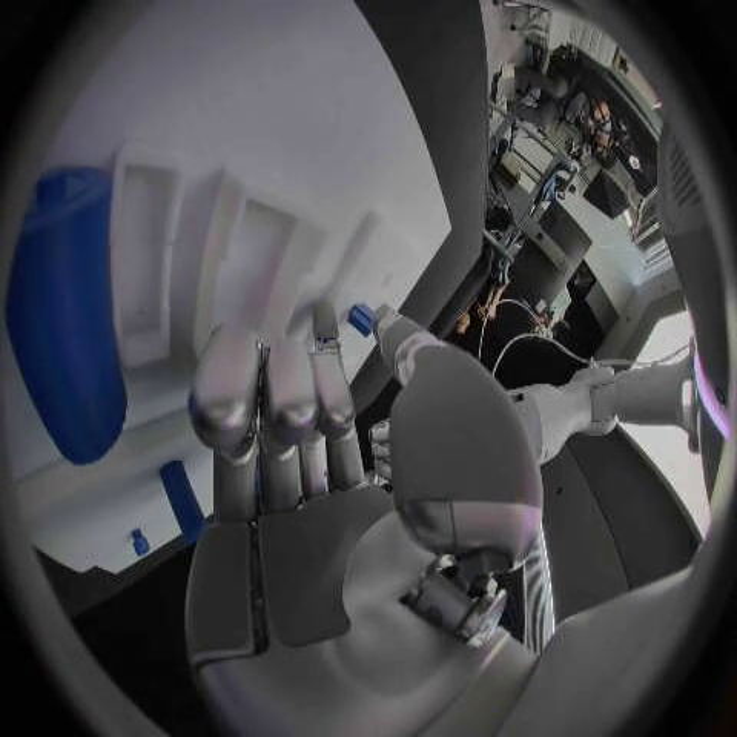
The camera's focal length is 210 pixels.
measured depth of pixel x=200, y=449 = 11.8 cm
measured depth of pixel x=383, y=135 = 7.6 cm
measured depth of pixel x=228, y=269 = 6.9 cm
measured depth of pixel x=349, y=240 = 11.2 cm
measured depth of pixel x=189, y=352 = 7.5 cm
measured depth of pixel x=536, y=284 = 83.9 cm
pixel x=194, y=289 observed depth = 6.2 cm
